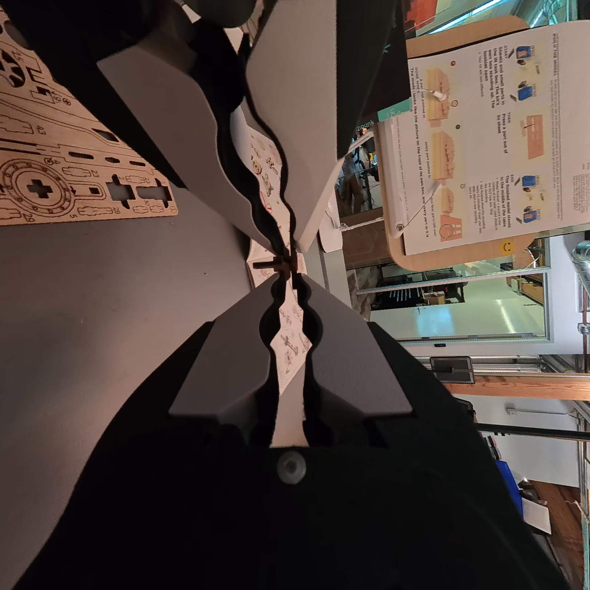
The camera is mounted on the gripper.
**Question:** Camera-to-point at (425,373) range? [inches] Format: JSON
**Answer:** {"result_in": 2.9}

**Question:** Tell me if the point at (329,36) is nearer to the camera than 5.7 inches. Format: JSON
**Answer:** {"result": true}

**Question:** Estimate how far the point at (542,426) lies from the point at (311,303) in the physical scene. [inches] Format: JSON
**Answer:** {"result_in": 236.9}

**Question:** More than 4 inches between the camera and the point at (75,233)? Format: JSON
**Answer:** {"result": true}

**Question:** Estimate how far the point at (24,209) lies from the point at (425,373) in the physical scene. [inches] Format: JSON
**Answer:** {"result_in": 6.8}

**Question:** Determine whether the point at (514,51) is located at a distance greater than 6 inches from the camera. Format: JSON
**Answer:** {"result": true}

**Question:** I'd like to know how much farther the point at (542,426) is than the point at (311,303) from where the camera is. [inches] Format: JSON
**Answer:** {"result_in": 154.6}

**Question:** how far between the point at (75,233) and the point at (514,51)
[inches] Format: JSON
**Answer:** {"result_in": 22.7}

